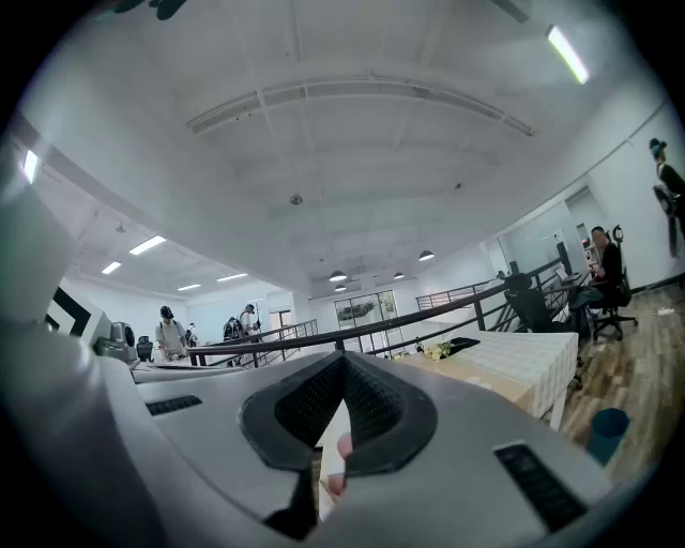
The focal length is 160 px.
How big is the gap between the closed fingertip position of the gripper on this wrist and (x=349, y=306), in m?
6.651

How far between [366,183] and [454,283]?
15.713 ft

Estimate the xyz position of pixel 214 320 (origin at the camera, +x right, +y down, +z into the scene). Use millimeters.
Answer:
(-4613, 1747, 4740)

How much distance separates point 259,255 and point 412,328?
699.6 centimetres

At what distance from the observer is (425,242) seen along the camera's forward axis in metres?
6.350

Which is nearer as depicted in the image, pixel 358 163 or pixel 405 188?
pixel 358 163

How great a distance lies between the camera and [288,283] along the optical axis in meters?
4.617

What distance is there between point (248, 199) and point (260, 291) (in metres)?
3.511

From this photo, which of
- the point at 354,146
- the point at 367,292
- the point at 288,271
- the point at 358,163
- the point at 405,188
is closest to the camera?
the point at 354,146

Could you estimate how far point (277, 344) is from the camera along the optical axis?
3.986 ft

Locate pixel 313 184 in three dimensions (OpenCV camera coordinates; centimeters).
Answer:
(-61.0, -171.3, 293.2)

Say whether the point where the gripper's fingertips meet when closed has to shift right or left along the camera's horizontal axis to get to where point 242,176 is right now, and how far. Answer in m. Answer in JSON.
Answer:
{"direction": "left", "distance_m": 1.784}

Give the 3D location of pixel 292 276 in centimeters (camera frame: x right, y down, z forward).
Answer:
(-162.4, 16.1, 498.3)

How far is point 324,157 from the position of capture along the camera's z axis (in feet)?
7.961

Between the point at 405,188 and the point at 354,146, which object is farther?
the point at 405,188

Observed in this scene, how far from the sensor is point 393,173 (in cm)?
299.3

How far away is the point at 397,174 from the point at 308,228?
2580 mm

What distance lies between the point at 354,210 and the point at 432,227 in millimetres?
3289

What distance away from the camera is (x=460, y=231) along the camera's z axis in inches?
177.21

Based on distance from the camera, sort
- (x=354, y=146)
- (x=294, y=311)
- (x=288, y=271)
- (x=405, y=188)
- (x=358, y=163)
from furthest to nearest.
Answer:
(x=294, y=311), (x=288, y=271), (x=405, y=188), (x=358, y=163), (x=354, y=146)

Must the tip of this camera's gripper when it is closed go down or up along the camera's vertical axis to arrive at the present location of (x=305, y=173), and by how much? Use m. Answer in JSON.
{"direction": "up", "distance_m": 1.840}

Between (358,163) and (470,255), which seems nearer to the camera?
(358,163)

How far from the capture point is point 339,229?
460.2 centimetres

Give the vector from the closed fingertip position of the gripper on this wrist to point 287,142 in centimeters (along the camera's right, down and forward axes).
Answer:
(-86.0, -202.4, 191.2)

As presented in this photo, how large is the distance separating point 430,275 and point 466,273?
1784mm

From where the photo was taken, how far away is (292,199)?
222.3 centimetres

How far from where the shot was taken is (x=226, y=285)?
5289 mm
